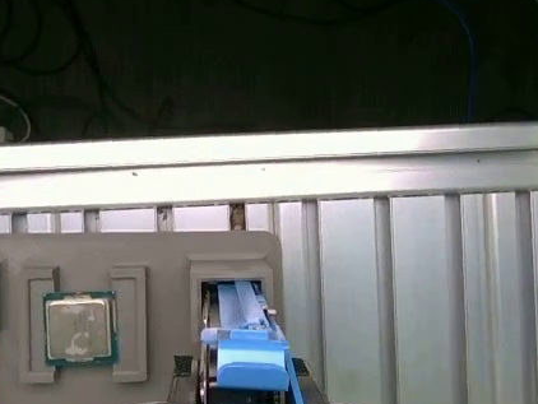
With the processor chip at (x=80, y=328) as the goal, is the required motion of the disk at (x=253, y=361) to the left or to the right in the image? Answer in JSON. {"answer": "left"}
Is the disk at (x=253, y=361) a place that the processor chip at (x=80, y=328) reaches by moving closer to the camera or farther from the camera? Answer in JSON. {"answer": "closer"}
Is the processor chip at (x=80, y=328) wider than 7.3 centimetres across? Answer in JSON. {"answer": false}
